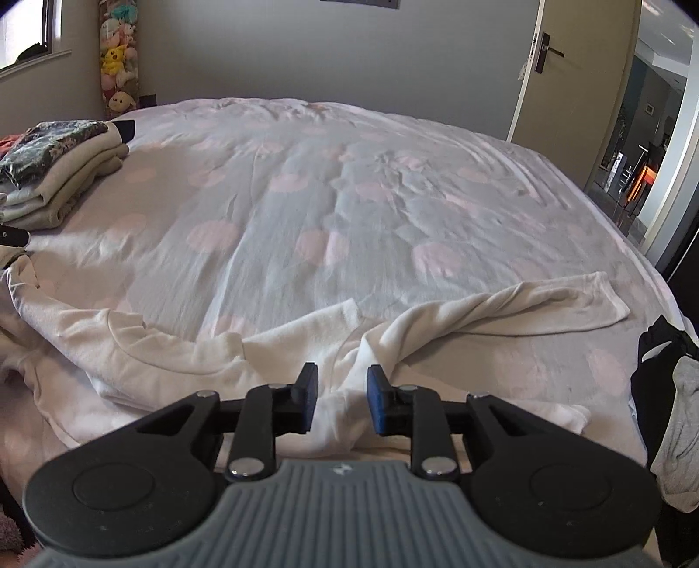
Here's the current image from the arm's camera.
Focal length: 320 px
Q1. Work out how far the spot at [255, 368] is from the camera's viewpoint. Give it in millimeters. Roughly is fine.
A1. Roughly 248 mm.

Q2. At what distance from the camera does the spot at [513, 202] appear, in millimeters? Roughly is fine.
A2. That's 602 mm.

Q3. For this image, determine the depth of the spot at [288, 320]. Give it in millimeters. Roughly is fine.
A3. Around 323 mm.

